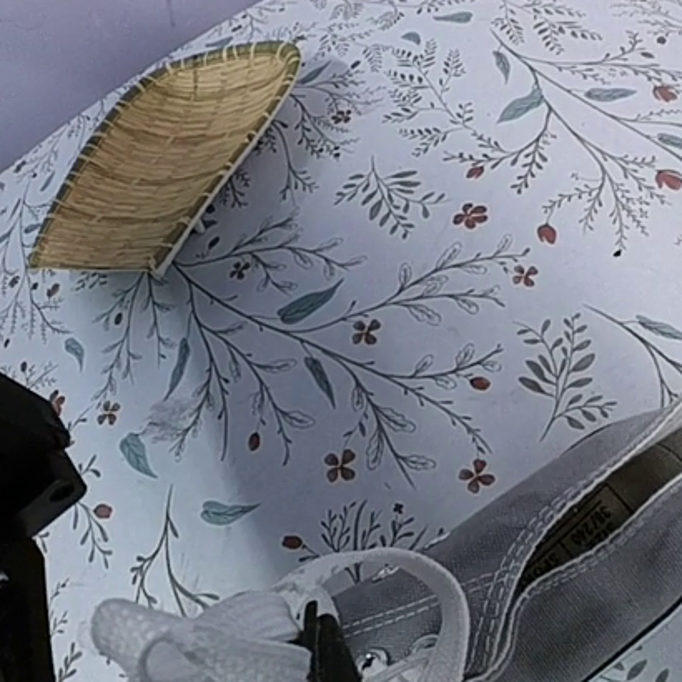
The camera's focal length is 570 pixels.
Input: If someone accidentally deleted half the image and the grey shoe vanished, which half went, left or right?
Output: right
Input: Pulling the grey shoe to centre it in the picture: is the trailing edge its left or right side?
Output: right
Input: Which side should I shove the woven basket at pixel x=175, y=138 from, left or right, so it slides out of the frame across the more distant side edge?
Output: left
